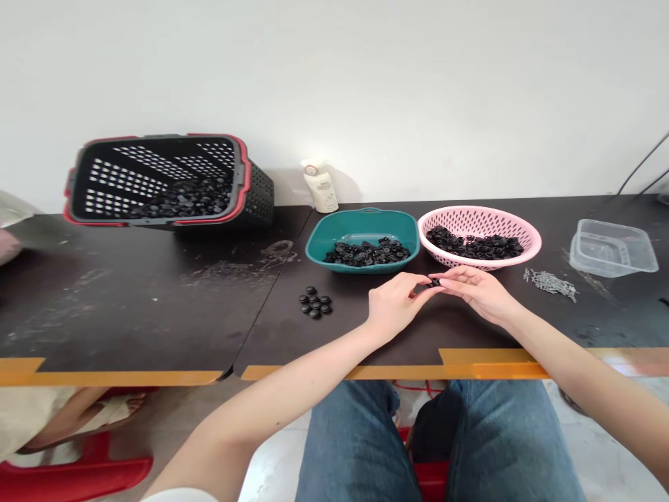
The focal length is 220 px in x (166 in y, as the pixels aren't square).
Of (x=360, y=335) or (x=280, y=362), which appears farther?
(x=280, y=362)

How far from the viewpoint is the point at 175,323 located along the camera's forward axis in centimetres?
46.7

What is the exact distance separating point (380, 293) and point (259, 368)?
23.3 centimetres

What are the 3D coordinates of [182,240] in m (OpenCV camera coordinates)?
(-0.389, -0.036, 0.694)

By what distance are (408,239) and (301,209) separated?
391 mm

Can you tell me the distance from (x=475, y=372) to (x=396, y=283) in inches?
7.80

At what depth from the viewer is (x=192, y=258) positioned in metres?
0.62

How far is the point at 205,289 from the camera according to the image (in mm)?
518

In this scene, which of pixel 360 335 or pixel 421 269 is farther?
pixel 421 269

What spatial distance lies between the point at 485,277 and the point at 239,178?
0.51 m

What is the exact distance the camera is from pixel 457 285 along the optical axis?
284 mm

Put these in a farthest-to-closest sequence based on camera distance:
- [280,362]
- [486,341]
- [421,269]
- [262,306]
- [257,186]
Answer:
[257,186] > [421,269] > [262,306] > [280,362] > [486,341]

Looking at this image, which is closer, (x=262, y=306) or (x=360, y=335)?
(x=360, y=335)

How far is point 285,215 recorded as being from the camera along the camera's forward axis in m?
0.72

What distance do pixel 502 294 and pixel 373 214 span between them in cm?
33.8

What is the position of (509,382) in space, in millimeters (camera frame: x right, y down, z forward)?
(350, 355, 377)

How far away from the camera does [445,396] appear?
490 mm

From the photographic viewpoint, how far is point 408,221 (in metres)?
0.48

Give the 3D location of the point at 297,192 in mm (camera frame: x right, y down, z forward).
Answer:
(-102, -236, 718)

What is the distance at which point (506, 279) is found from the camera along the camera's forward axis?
0.38 metres

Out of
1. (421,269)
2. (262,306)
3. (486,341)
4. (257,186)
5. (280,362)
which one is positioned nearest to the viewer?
(486,341)

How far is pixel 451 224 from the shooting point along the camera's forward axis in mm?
498

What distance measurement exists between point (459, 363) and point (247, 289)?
415mm
